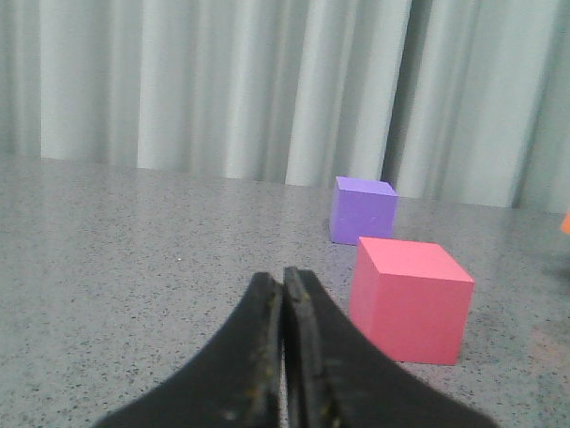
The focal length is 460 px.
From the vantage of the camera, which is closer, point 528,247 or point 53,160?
point 528,247

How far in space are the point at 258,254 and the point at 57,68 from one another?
17.94 inches

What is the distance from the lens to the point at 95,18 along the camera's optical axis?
67.3cm

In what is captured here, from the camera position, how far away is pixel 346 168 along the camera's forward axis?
29.09 inches

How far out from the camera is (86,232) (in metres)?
0.446

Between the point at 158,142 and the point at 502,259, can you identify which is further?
the point at 158,142

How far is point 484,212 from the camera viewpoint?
0.685m

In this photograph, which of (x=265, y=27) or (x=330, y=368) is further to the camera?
(x=265, y=27)

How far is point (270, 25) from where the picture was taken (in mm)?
674

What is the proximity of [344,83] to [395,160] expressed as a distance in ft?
0.478

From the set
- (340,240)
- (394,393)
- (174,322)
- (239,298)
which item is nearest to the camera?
(394,393)

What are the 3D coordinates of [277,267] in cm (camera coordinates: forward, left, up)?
(41.8, 0.6, -4.9)

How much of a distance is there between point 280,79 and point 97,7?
11.39 inches

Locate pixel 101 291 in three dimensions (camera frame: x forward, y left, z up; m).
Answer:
(0.343, 0.136, -0.057)

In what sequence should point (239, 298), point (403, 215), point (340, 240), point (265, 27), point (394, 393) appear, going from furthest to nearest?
1. point (265, 27)
2. point (403, 215)
3. point (340, 240)
4. point (239, 298)
5. point (394, 393)

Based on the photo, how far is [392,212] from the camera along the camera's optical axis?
48.0cm

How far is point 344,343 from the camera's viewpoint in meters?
0.083

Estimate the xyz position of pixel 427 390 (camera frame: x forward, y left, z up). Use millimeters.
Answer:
(69, -21, -26)

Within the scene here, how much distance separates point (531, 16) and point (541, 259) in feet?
1.197

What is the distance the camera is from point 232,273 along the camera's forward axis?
395 mm

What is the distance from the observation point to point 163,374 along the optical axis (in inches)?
10.37

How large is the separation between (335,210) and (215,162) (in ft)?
0.996

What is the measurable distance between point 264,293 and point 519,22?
71.6 cm
